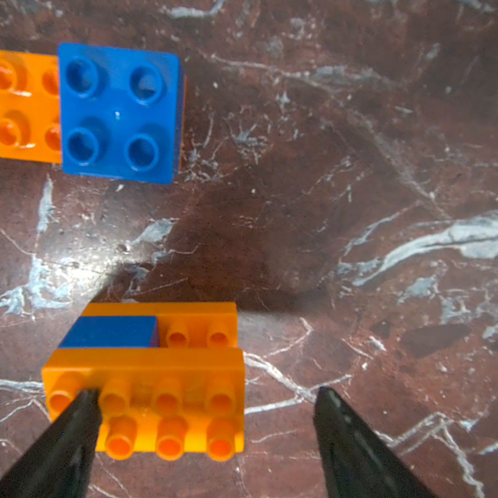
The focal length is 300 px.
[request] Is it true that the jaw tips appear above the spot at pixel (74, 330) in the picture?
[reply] No.
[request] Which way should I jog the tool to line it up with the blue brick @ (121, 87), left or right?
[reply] Left!
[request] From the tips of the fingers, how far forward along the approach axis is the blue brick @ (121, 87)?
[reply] Around 1 inch forward.
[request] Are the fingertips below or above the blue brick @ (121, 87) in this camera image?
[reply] The fingertips appear below the blue brick @ (121, 87) in the camera image.
